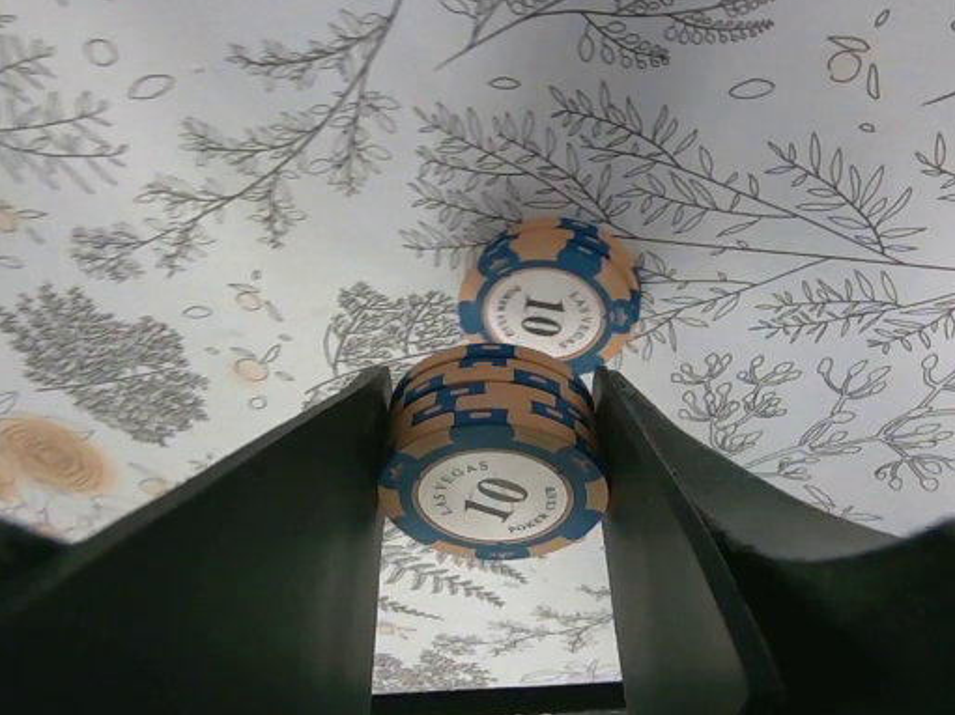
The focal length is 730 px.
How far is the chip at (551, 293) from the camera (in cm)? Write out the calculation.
Actual span ≈ 3.8 cm
Edge pixels: (475, 268), (635, 322)
Apparent span = √((635 − 475)² + (322 − 268)²) = 169 px
Depth = focal length × actual span ÷ apparent span = 730 × 3.8 ÷ 169 = 16.4 cm
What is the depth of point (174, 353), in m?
0.206
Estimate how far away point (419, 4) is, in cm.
13.7
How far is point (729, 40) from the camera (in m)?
0.134
